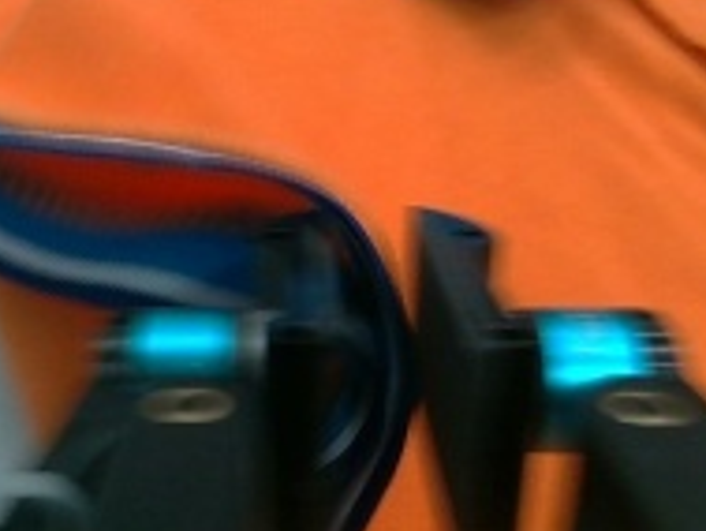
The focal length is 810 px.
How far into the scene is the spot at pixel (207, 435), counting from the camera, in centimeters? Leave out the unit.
7

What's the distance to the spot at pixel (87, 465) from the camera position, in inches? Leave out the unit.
3

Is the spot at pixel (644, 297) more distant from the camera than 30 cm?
No.

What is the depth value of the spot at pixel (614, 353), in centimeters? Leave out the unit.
9

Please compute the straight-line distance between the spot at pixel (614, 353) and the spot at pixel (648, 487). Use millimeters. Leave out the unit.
22

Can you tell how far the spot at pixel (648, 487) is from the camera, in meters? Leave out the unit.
0.07

